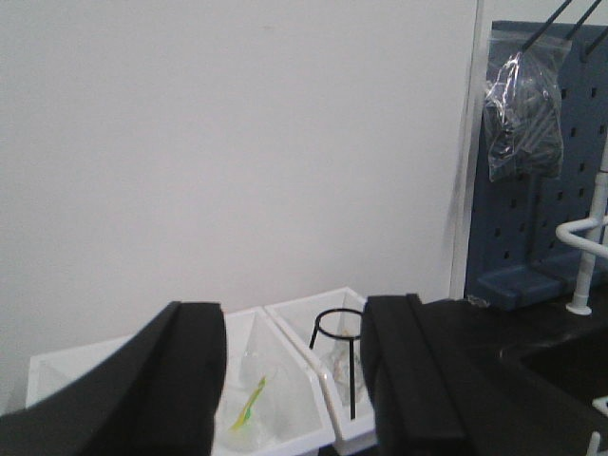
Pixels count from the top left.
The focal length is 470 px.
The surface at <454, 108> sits 0.856 meters from the camera.
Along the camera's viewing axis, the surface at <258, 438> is 0.598 meters out.
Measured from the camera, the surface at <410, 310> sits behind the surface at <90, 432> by 0.050 meters.
